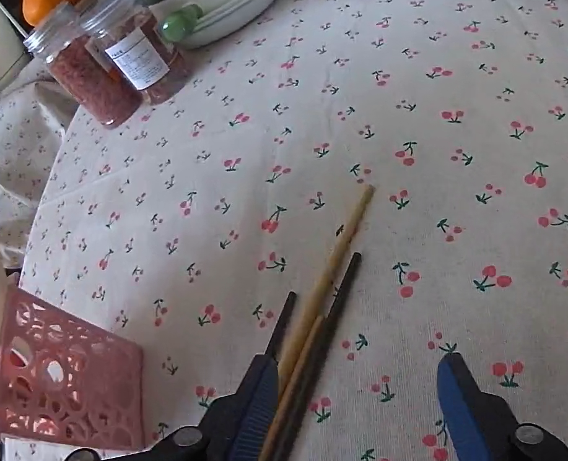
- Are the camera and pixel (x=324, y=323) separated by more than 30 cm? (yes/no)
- No
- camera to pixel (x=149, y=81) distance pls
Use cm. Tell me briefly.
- Pixel (x=149, y=81) is at a depth of 33.2 cm.
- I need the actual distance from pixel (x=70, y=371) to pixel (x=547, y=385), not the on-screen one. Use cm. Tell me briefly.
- A straight line from pixel (x=70, y=371) to pixel (x=547, y=385) would be 22.4 cm long.
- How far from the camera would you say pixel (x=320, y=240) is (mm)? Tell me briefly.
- In this image, the depth of pixel (x=320, y=240) is roughly 203 mm.
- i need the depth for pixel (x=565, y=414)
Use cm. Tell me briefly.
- In this image, the depth of pixel (x=565, y=414) is roughly 11.0 cm.
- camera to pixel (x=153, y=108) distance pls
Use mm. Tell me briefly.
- From the lens, pixel (x=153, y=108) is about 357 mm away.
